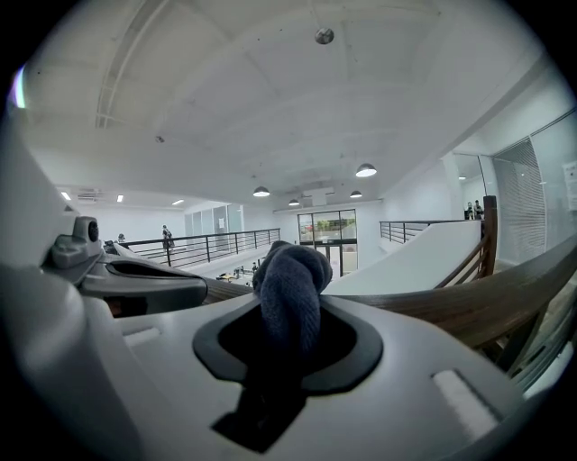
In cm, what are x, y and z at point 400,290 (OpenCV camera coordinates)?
(124.6, 70.8, 122.8)

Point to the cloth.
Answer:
(291, 347)

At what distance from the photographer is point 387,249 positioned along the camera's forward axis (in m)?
5.332

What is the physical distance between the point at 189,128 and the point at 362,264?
29.702ft

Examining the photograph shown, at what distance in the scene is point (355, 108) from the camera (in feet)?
7.406

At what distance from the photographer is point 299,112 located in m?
2.495

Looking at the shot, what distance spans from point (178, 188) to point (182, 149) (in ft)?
3.453

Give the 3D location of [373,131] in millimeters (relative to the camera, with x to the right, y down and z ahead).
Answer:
(2211, -2593, 2878)

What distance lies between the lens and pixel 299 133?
10.498ft

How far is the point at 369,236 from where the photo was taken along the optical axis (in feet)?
22.442

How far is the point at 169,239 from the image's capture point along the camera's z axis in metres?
2.704

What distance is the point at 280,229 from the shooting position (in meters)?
8.631

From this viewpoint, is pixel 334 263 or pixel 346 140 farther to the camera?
pixel 334 263

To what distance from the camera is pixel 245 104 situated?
84.71 inches

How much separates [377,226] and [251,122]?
721.6 cm

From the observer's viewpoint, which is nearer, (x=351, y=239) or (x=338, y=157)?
(x=338, y=157)

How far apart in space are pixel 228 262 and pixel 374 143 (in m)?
6.015

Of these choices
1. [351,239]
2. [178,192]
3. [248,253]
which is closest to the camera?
[178,192]
